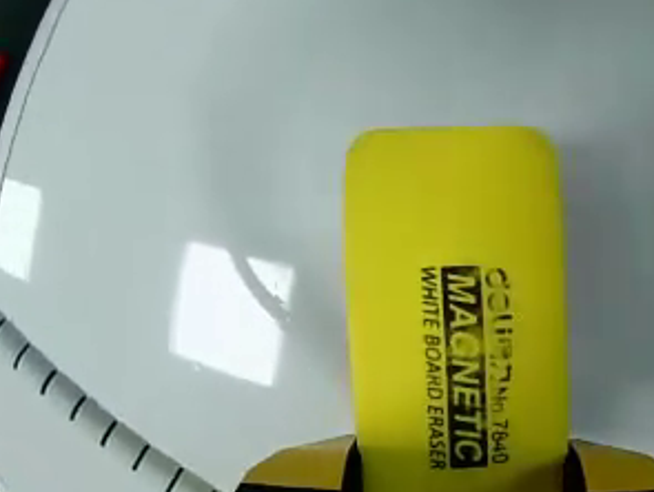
the eraser located at (457, 324) ↔ point (307, 453) distance = 0.042 metres.
point (273, 264) ↔ point (397, 340) distance = 0.096 metres.
point (639, 3) ↔ point (471, 351) distance = 0.170 metres.
